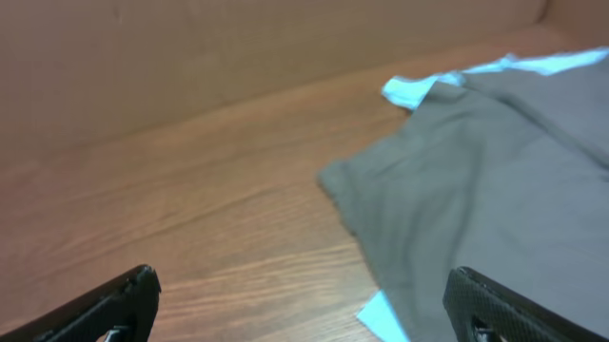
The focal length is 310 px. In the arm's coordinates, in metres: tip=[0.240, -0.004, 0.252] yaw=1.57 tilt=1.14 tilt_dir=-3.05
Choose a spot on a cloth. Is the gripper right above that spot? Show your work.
Cloth: pixel (474, 193)
Going straight down, the gripper lands: below the picture
Error right in the picture ~ 0.157 m
Error up in the picture ~ 0.180 m
Picture right, in the arm's axes = (cos(yaw), sin(yaw)) = (cos(1.57), sin(1.57)) = (0.001, 1.000)
Picture up, in the arm's axes = (-sin(yaw), cos(yaw)) = (-1.000, 0.001)
Move = error right * picture right + error up * picture up = 0.157 * (0.001, 1.000) + 0.180 * (-1.000, 0.001) = (-0.180, 0.157) m
Target = tip + move = (0.240, -0.004) + (-0.180, 0.157) = (0.060, 0.153) m
Distance to move = sqrt((-0.180)**2 + 0.157**2) = 0.239 m
Lined up (within 0.02 m)? 0.239 >= 0.02, so no
